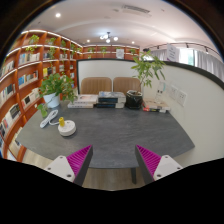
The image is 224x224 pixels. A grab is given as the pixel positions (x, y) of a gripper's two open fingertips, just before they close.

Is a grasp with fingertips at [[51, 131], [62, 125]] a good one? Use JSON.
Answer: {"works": false, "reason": "finger_hits_object"}

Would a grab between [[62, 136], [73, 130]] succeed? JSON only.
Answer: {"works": false, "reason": "finger_hits_object"}

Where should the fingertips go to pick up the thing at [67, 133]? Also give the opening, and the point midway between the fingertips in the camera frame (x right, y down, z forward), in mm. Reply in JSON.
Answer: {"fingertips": [[57, 126], [65, 120]], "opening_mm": 67, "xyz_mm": [-272, 62, 412]}

